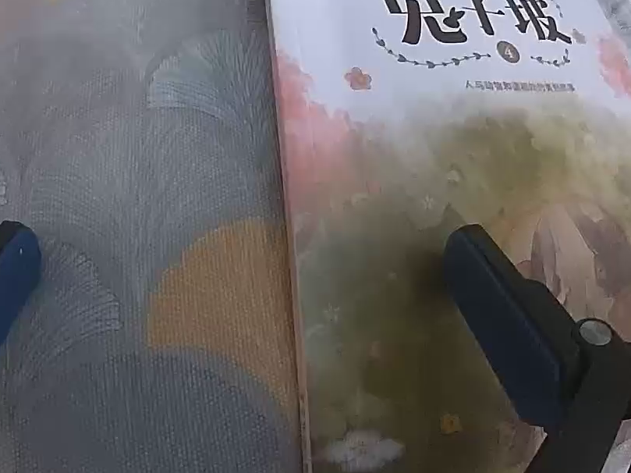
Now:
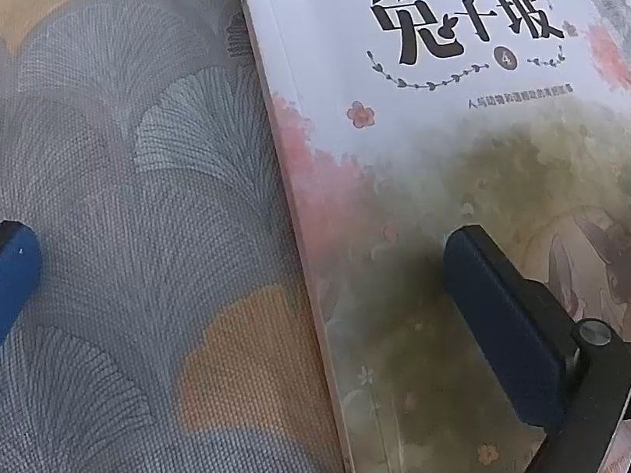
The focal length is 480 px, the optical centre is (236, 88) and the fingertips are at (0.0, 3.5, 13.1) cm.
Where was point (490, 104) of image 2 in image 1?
[488, 89]
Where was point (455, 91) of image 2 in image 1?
[453, 72]
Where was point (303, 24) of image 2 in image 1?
out of view
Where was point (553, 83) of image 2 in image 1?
[555, 81]
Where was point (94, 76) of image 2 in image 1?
[122, 27]
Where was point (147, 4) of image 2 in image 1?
out of view
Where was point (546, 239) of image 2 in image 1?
[532, 220]
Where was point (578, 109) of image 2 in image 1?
[579, 107]
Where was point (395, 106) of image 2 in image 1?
[393, 77]
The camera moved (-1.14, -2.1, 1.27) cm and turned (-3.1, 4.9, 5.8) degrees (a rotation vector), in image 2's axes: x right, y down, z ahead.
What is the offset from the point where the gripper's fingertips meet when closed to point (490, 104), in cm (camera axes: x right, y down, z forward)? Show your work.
Match in image 1: (488, 89)
Lens distortion: large, but it has little effect on this depth
With the camera's turn undone = (488, 89) rotated by (3.1, -4.9, -5.8) degrees = (436, 41)
Shift in y = 41 - 104 = -63 px
Pixels from centre = 41 - 88 = -47 px
Depth = (focal length × move down - pixels from centre × move ahead) / shift = (480 × (-2.1) - (-47) × 1.27) / (-63) = (-1008 - (-59.69)) / (-63) = -948.31 / (-63) = 15.1 cm
Right of the camera ≈ 8.9 cm
Down from the camera ≈ 0.6 cm
From the fingertips = (right, down, depth) - fingertips = (8.9, 0.6, 15.1) - (0.0, 3.5, 13.1) = (8.9, -2.9, 2.0) cm
Between the fingers? no
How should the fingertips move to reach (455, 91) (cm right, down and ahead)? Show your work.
Match in image 1: (453, 72)
Lens distortion: large, but it has little effect on this depth
With the camera's turn undone = (453, 72) rotated by (3.1, -4.9, -5.8) degrees = (402, 28)
Shift in y = 28 - 91 = -63 px
Pixels from centre = 28 - 88 = -60 px
Depth = (focal length × move down - pixels from centre × move ahead) / shift = (480 × (-2.1) - (-60) × 1.27) / (-63) = (-1008 - (-76.2)) / (-63) = -931.8 / (-63) = 14.8 cm
Right of the camera ≈ 7.3 cm
Down from the camera ≈ 0.1 cm
From the fingertips = (right, down, depth) - fingertips = (7.3, 0.1, 14.8) - (0.0, 3.5, 13.1) = (7.3, -3.4, 1.7) cm
Between the fingers? no
